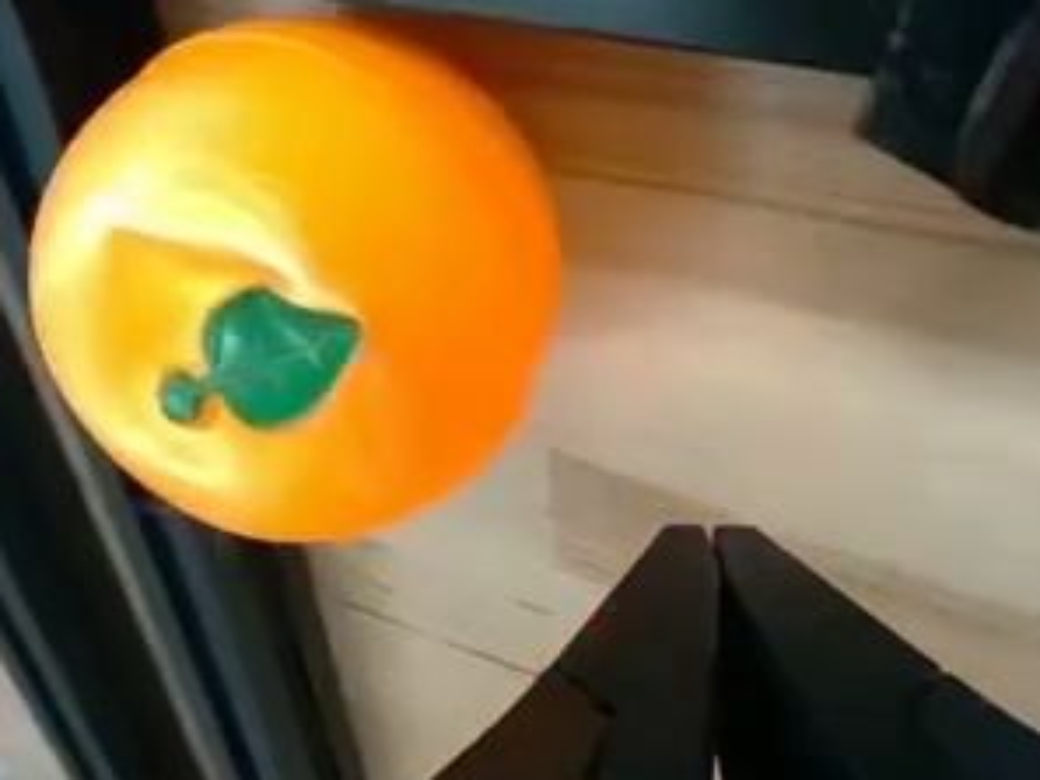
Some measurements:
- For the sentence 'the green leaf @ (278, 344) is ___ than the orange toy fruit @ (292, 232)', which word would give a wrong statement, bigger or smaller?
- Bigger
- Of the left or right border of the picture, which does the green leaf sit away from?
- Right
